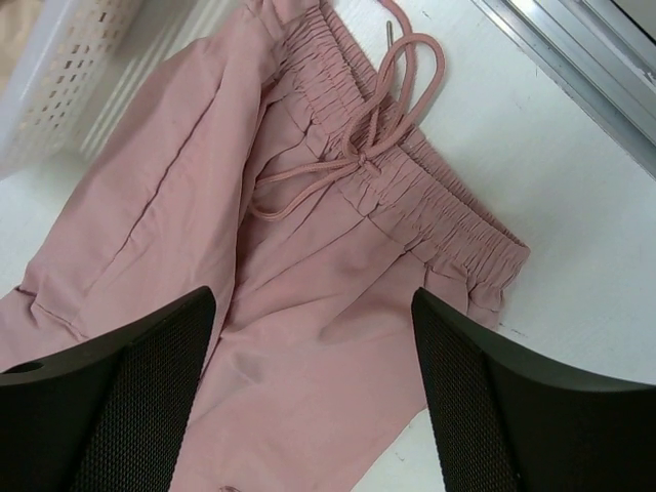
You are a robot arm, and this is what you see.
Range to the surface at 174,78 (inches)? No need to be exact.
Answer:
10
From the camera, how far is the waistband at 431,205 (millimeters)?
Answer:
264
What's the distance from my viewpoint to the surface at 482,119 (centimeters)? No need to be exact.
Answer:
26
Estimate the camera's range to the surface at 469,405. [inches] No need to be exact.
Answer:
4
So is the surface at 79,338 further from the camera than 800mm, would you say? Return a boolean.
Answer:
false
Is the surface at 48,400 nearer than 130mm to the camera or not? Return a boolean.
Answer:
true
